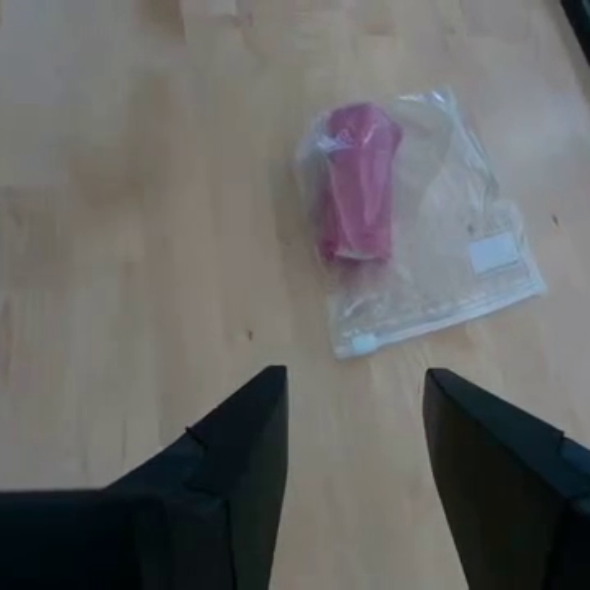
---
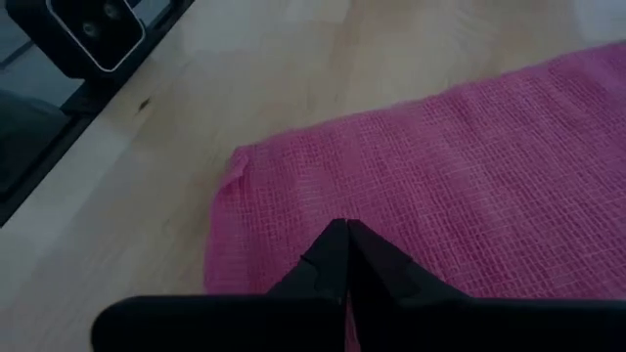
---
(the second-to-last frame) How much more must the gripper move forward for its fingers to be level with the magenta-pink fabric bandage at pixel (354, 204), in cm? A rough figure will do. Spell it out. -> Twenty-five centimetres
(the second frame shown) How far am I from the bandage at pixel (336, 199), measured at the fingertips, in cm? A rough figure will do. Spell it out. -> Two centimetres
